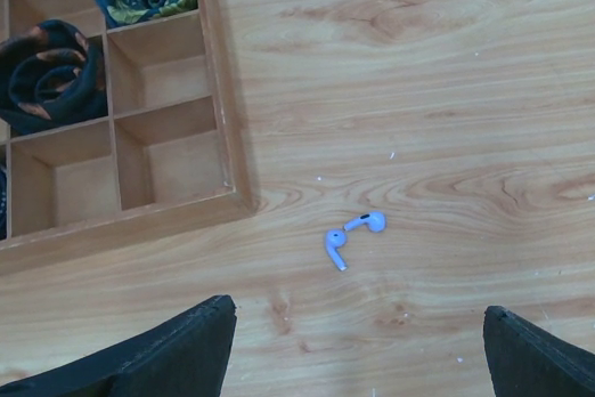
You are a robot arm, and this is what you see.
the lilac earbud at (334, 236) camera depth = 35.0 cm
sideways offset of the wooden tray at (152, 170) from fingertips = left 18.3 cm
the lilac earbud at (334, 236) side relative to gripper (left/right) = left
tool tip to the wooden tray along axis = 21.9 cm
